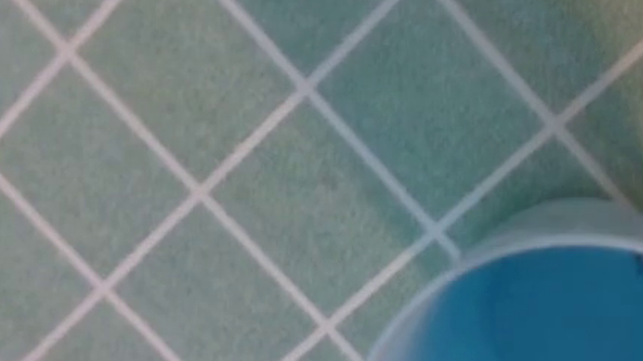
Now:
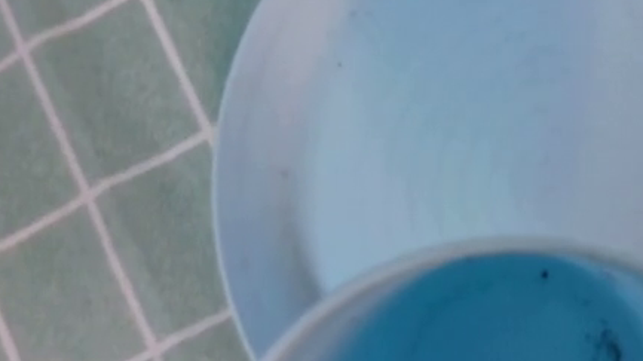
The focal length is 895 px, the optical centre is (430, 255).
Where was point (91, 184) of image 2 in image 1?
out of view
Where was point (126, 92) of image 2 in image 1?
out of view
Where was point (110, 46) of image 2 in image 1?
out of view
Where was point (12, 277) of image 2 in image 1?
out of view
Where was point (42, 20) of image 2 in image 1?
out of view
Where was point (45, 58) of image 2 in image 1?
out of view
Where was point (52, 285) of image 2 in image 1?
out of view
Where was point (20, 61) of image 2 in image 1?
out of view
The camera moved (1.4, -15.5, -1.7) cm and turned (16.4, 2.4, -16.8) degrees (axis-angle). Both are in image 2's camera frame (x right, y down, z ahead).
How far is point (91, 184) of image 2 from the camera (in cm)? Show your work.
In image 1: out of view, so can't triangulate
Estimated depth ≈ 26.1 cm
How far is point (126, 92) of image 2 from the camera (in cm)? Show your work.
In image 1: out of view, so can't triangulate
Estimated depth ≈ 26.1 cm
